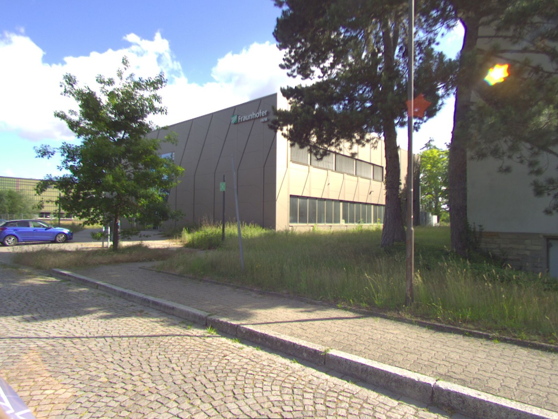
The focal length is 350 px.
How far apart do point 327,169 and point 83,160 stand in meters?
20.8

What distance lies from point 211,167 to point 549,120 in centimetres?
2470

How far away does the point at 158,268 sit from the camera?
9618 millimetres

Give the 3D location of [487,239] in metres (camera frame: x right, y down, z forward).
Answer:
(9.38, 1.31, 15.93)

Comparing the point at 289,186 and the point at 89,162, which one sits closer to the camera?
the point at 89,162

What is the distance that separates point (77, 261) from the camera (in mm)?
10421

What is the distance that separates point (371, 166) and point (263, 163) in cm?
1543

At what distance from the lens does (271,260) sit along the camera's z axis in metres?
8.67

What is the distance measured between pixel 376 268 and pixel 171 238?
63.6 ft

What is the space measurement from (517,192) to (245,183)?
55.2 feet

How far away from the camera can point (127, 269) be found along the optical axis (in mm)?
9807

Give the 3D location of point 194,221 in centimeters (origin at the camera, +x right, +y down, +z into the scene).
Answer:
(-637, 90, 2592)

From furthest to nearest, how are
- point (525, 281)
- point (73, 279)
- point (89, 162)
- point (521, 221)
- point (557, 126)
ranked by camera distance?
point (521, 221) > point (89, 162) > point (73, 279) > point (525, 281) > point (557, 126)

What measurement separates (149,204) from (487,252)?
15.0m

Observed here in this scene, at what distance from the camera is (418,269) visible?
8856mm

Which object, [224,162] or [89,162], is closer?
[89,162]

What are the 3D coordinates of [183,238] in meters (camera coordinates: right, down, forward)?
(-5.84, 1.73, 21.11)

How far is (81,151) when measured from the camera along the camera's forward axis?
1204cm

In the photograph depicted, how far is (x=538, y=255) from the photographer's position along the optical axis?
14.7m

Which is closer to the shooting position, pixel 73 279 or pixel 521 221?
pixel 73 279

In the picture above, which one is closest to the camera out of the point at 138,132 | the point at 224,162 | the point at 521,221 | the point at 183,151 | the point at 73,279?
the point at 73,279

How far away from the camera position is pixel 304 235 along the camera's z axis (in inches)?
858

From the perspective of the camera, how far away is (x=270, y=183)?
24.5 metres
